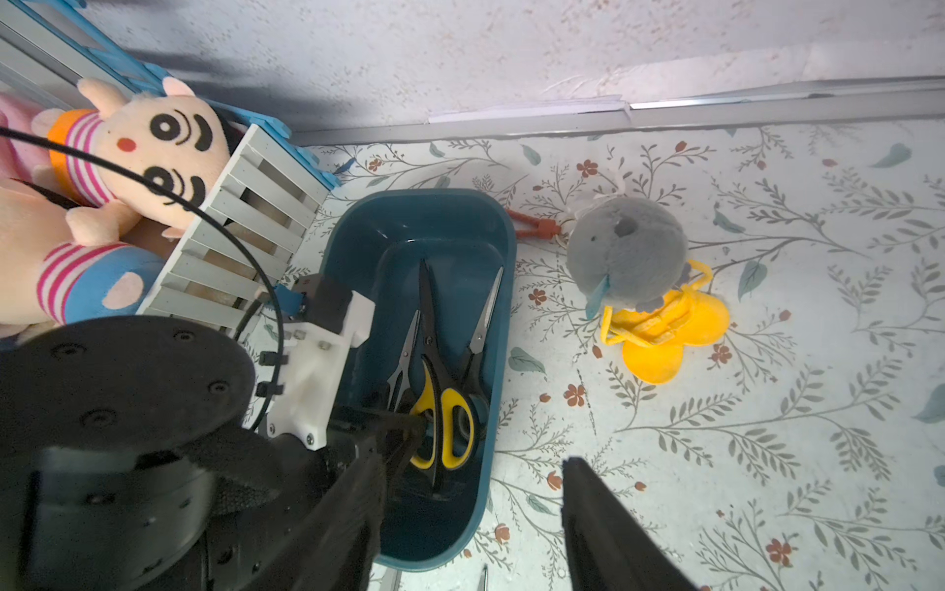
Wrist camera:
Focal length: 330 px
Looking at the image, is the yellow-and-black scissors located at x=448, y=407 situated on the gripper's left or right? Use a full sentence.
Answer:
Measured against the claw, the yellow-and-black scissors located at x=448, y=407 lies left.
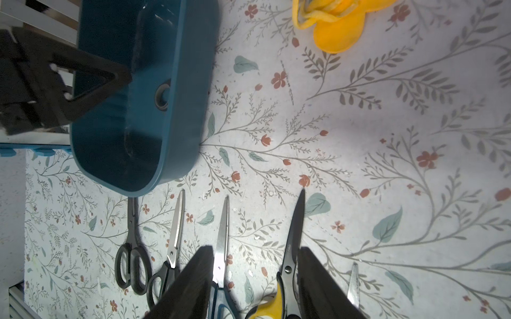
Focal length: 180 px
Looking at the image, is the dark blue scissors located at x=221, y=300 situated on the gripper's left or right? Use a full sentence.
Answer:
Measured against the claw, the dark blue scissors located at x=221, y=300 lies left.
